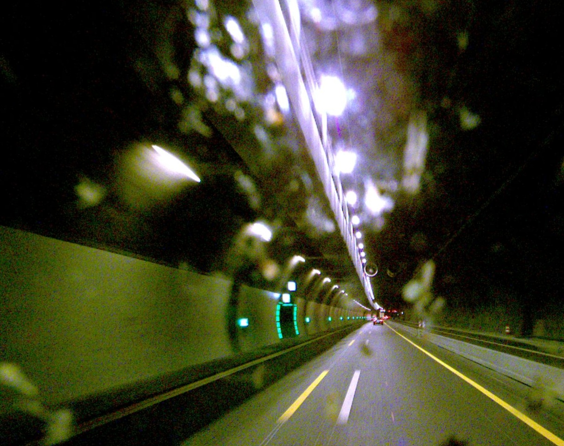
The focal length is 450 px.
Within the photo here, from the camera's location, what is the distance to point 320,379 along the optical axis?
10338 mm

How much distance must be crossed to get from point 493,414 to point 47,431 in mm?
6272

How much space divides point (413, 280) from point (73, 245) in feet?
216

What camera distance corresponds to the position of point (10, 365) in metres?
8.13

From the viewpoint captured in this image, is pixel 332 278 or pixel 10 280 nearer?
pixel 10 280

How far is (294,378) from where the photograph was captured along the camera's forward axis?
10.7m

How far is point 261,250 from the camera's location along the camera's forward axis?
68.0ft

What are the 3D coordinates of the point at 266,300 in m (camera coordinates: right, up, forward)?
(-0.74, -4.21, 25.31)

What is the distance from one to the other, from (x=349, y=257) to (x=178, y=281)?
51.4 ft

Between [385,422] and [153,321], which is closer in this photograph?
[385,422]

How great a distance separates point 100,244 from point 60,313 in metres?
1.69

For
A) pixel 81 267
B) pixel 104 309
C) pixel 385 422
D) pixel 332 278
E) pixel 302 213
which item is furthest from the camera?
pixel 332 278

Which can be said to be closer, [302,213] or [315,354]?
[302,213]

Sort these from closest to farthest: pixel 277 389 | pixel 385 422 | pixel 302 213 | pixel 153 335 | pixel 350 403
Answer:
1. pixel 385 422
2. pixel 350 403
3. pixel 277 389
4. pixel 153 335
5. pixel 302 213

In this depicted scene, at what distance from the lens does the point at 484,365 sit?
12156 mm

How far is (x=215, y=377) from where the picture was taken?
11681mm

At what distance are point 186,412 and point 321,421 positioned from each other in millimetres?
2388

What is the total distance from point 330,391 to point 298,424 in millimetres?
2812

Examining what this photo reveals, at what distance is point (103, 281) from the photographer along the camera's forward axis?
1092cm

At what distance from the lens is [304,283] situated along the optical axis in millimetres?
34402

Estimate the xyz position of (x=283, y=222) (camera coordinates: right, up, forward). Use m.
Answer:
(0.18, 0.01, 17.48)

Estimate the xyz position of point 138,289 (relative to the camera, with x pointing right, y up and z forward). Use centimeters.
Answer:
(-358, -174, 1241)

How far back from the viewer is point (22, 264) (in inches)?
344
